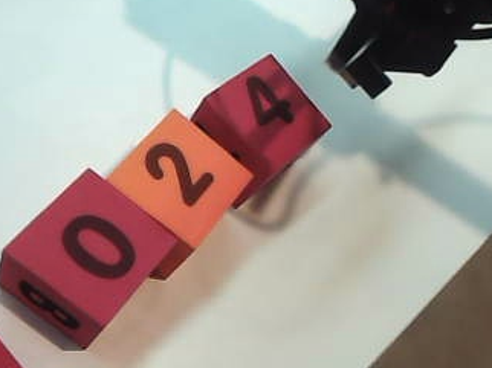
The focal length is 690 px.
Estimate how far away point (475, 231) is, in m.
0.451
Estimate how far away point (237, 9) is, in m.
0.435
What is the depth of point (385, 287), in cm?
40.5
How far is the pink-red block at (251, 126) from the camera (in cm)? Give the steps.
Real span ~ 5.0 cm
Endpoints: (219, 87), (285, 168)
Span in the image = sqrt((285 - 219)**2 + (168 - 87)**2) = 104 px
Distance = focal length * real span / span in the image = 690 * 5.0 / 104 = 33.2 cm
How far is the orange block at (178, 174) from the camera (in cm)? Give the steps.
Real span ~ 4.8 cm
Endpoints: (141, 144), (223, 212)
Span in the image = sqrt((223 - 141)**2 + (212 - 144)**2) = 107 px
Distance = focal length * real span / span in the image = 690 * 4.8 / 107 = 31.0 cm
